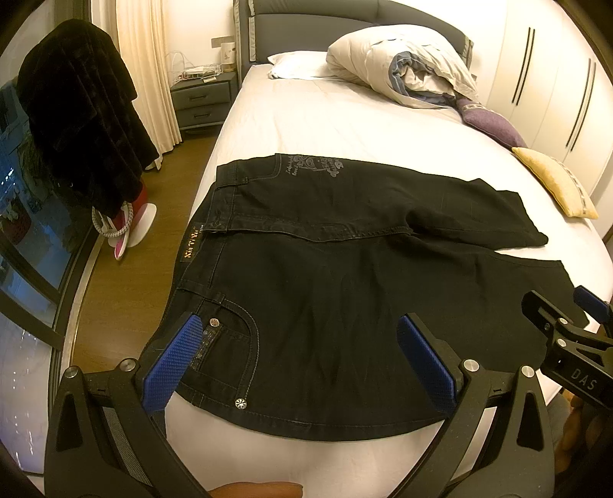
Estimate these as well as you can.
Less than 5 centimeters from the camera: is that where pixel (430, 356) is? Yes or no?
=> No.
